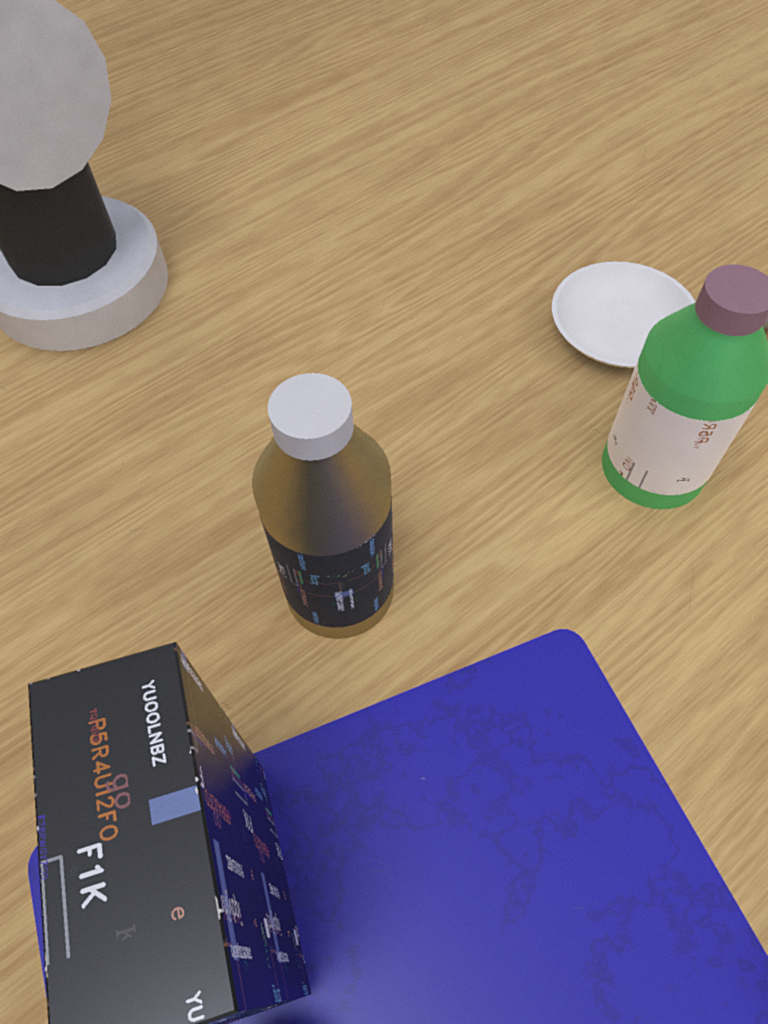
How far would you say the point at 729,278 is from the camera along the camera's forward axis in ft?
1.072

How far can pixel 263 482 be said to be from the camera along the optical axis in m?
0.298

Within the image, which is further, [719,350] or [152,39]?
[152,39]

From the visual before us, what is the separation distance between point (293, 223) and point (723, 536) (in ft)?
1.197

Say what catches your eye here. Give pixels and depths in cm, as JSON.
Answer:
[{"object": "bowl", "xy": [615, 309], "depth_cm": 49.7}, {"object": "bottle", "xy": [326, 509], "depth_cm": 29.0}]

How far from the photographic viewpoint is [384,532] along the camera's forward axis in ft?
1.062

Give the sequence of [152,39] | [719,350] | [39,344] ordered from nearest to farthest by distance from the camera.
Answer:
1. [719,350]
2. [39,344]
3. [152,39]

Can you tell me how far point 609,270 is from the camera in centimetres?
50.0

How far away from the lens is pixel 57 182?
1.346ft

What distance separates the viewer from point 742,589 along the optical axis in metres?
0.396

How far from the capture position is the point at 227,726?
274mm

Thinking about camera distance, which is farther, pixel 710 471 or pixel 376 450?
pixel 710 471

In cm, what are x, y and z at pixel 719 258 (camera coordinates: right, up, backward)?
(23.2, 17.5, -52.5)

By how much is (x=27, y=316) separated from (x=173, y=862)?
0.385 metres

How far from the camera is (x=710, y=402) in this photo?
343 millimetres

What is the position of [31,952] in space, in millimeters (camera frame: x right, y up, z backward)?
(-147, -184, -317)

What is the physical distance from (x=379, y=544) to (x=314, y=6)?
0.629 m

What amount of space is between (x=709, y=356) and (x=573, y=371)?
143 mm
